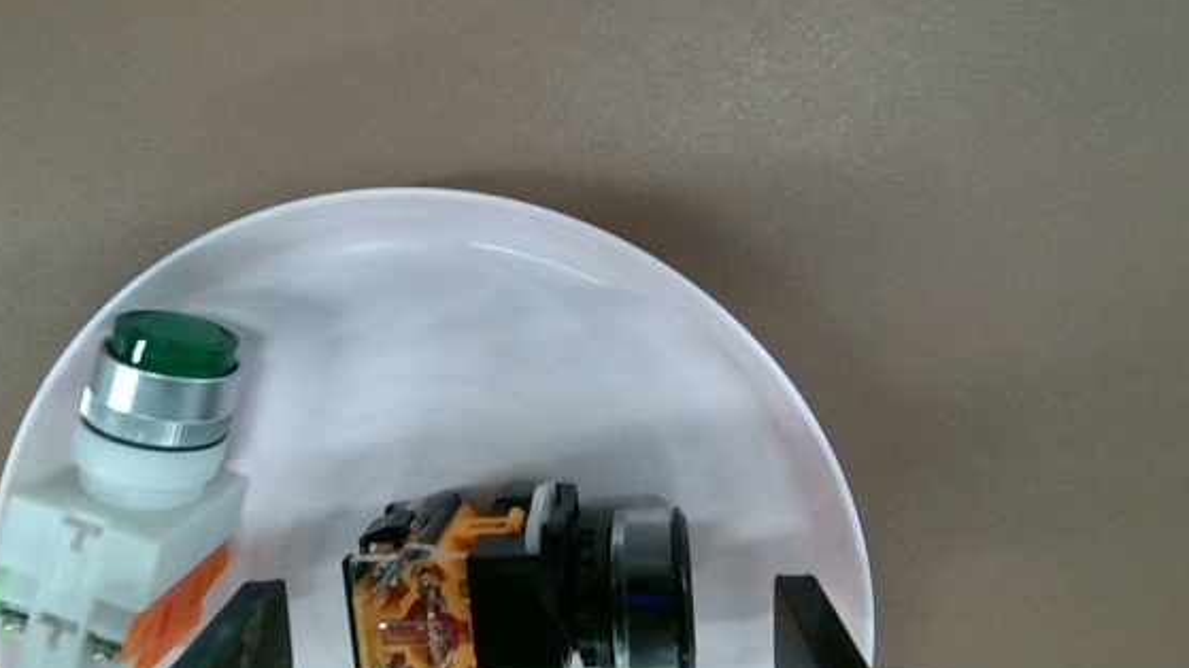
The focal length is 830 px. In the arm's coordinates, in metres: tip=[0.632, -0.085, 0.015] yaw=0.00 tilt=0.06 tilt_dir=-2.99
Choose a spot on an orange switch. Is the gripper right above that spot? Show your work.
Orange switch: pixel (517, 607)
Where the gripper would land: (531, 592)
Error right in the image ≈ -0.002 m
Error up in the image ≈ 0.000 m
Image right, in the arm's axes = (cos(yaw), sin(yaw)) = (cos(0.00), sin(0.00)) = (1.000, 0.000)
Image up, in the arm's axes = (-sin(yaw), cos(yaw)) = (0.000, 1.000)
Move = error right × image right + error up × image up = -0.002 × (1.000, 0.000) + 0.000 × (0.000, 1.000) = (-0.002, 0.000) m
Target = tip + move = (0.632, -0.085) + (-0.002, 0.000) = (0.630, -0.085) m
Length of the move = √((-0.002)² + 0.000²) = 0.002 m
Lined up (within 0.02 m)? 0.002 < 0.02, so yes
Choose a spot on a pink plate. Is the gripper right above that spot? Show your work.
Pink plate: pixel (539, 332)
Where the gripper would land: (531, 592)
Error right in the image ≈ 0.000 m
Error up in the image ≈ 0.049 m
Image right, in the arm's axes = (cos(yaw), sin(yaw)) = (cos(0.00), sin(0.00)) = (1.000, 0.000)
Image up, in the arm's axes = (-sin(yaw), cos(yaw)) = (0.000, 1.000)
Move = error right × image right + error up × image up = 0.000 × (1.000, 0.000) + 0.049 × (0.000, 1.000) = (0.000, 0.049) m
Target = tip + move = (0.632, -0.085) + (0.000, 0.049) = (0.632, -0.036) m
Length of the move = √(0.000² + 0.049²) = 0.049 m
Lined up (within 0.02 m)? 0.049 ≥ 0.02, so no
